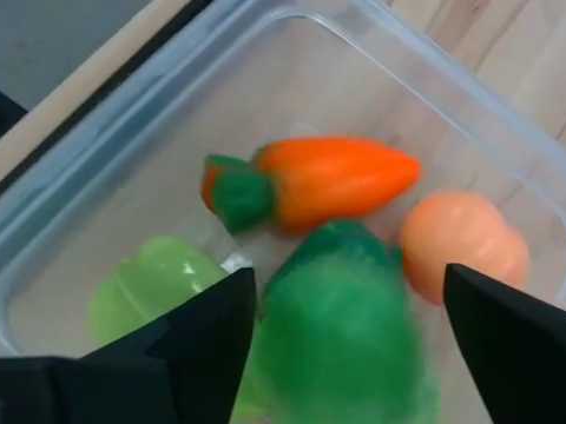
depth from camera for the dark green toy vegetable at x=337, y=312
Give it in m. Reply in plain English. 0.108 metres.
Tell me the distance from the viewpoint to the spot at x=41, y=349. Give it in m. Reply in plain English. The spot at x=41, y=349 sits about 0.164 metres away.
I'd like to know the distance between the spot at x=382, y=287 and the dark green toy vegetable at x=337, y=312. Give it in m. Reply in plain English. Roughly 0.016 metres.
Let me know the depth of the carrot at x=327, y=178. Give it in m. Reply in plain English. 0.144 metres or so.
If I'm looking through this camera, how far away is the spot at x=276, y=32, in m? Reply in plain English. The depth is 0.204 metres.
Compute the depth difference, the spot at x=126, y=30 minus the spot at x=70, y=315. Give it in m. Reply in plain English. 0.026 metres more distance.
